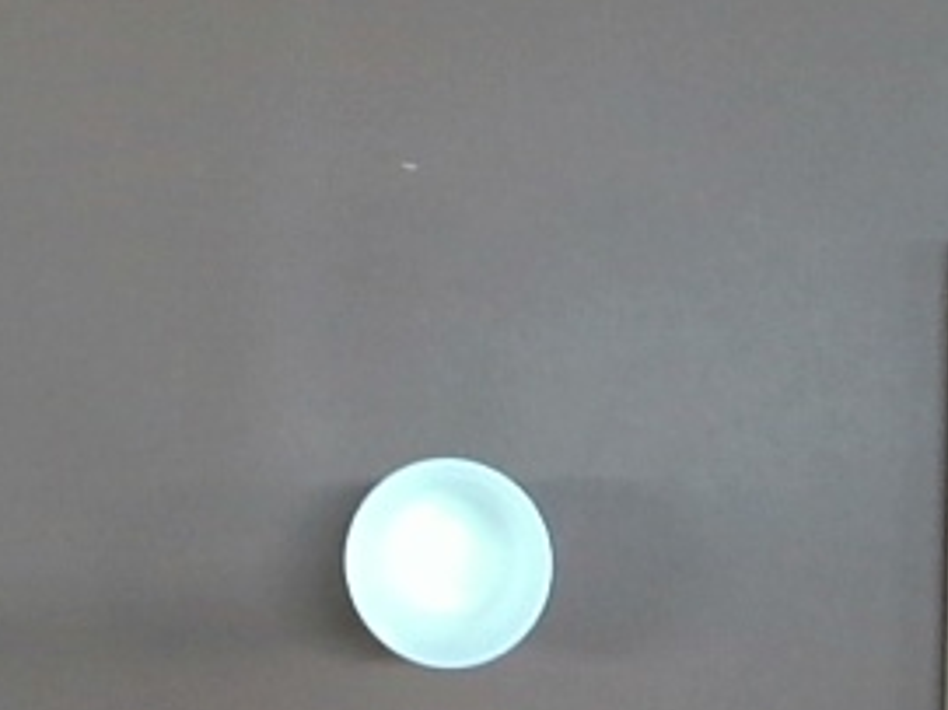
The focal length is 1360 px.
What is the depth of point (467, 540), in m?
0.525
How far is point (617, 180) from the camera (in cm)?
56.8
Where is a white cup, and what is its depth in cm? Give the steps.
Position in the image: (449, 550)
Edges: (447, 459), (447, 666)
Apparent span = 666 - 459 = 207 px
Real span ≈ 7.7 cm
Depth = focal length × real span / apparent span = 1360 × 7.7 / 207 = 50.6 cm
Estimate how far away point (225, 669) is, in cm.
58.7
